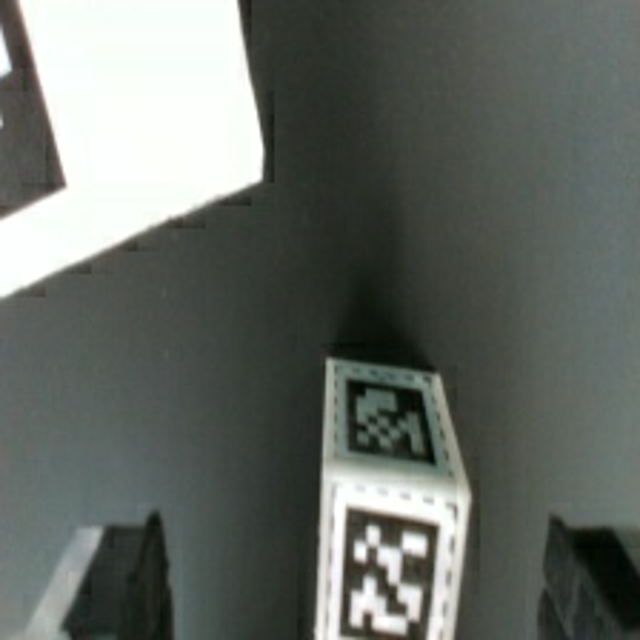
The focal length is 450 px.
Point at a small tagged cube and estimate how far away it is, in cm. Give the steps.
Location: (395, 498)
Edge pixels: (323, 499), (469, 505)
Size in pixels = sqrt((469 - 323)**2 + (505 - 499)**2) = 146 px
True size ~ 3.0 cm
Depth = focal length * true size / size in pixels = 450 * 3.0 / 146 = 9.2 cm
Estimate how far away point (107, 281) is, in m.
0.120
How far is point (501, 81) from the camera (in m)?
0.107
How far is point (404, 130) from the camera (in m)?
0.110
